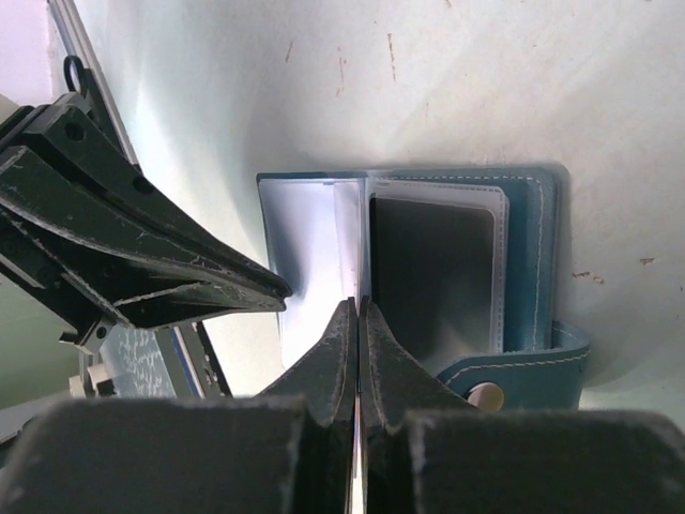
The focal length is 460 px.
Of the surface at <221, 20> and the surface at <18, 330>, the one in front from the camera's view is the surface at <221, 20>.
The segment joining the surface at <18, 330> and the surface at <591, 431> has a length of 1899 mm.
Comparing how far the surface at <559, 310> and the surface at <72, 131> are from the camera, the farther is the surface at <72, 131>.
The Euclidean distance from the surface at <397, 183> to the surface at <72, 131> measures 135 mm.
Along the camera's viewing axis, the surface at <377, 120> is 168 mm out.
When the surface at <397, 183> and the surface at <591, 431> are compared by camera distance, the farther is the surface at <397, 183>.
In the real scene, the surface at <559, 310> and the surface at <221, 20> are separated by 230 mm, point to point.
